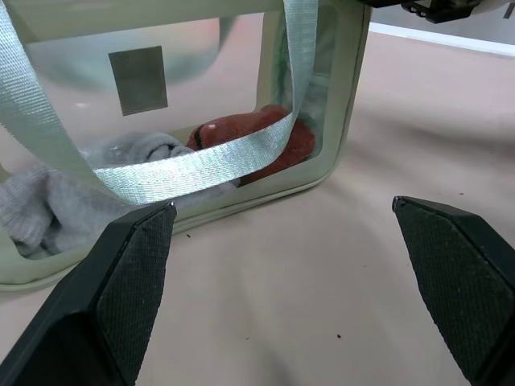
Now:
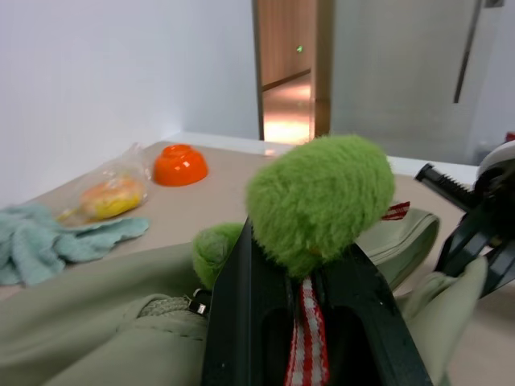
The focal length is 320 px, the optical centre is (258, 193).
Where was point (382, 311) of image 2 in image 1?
on the gripper
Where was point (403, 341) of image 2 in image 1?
on the gripper
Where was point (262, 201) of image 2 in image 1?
moved
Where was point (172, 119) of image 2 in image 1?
out of view
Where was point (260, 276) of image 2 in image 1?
on the gripper
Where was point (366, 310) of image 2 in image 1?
on the gripper
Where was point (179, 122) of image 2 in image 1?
out of view
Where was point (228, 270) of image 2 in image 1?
on the gripper
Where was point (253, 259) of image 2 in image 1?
on the gripper
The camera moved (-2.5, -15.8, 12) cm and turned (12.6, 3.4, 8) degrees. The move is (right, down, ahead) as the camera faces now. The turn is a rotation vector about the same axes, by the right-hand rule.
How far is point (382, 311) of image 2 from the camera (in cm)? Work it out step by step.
Same point in image 1: it moves with the camera, so can't triangulate
Estimated depth ≈ 5.8 cm
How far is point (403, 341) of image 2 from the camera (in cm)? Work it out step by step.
Same point in image 1: it moves with the camera, so can't triangulate
Estimated depth ≈ 5.5 cm
